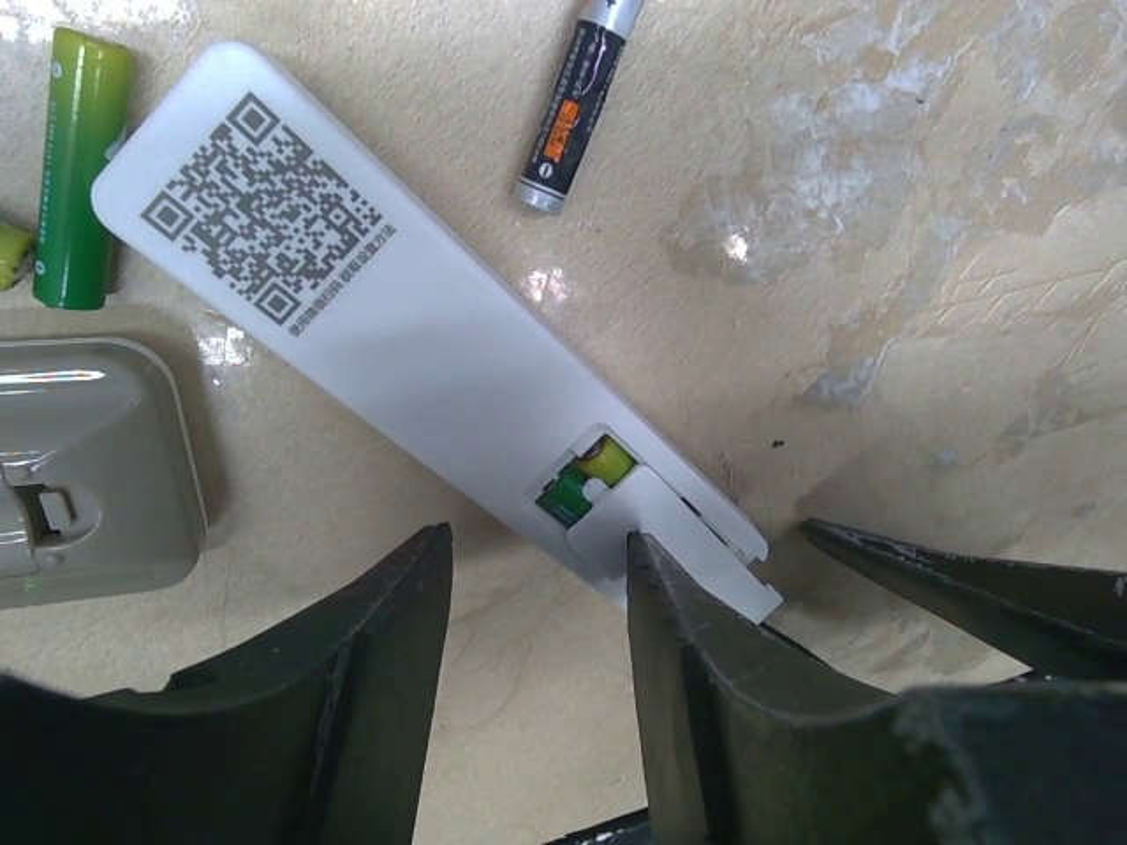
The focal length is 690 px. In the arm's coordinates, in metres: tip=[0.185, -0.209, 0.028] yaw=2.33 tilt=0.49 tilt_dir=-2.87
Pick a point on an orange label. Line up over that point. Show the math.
Orange label: pixel (569, 110)
Where the gripper would land: (536, 541)
Gap right in the picture ≈ 0.008 m
Gap up in the picture ≈ 0.084 m
Picture right, in the arm's axes = (cos(yaw), sin(yaw)) = (cos(2.33), sin(2.33)) = (-0.688, 0.725)
Picture up, in the arm's axes = (-sin(yaw), cos(yaw)) = (-0.725, -0.688)
Move = gap right × picture right + gap up × picture up = 0.008 × (-0.688, 0.725) + 0.084 × (-0.725, -0.688) = (-0.066, -0.052) m
New position = tip + move = (0.185, -0.209) + (-0.066, -0.052) = (0.119, -0.261) m
Distance to move = √((-0.066)² + (-0.052)²) = 0.084 m
Lined up before moving (within 0.02 m)? 0.084 ≥ 0.02, so no
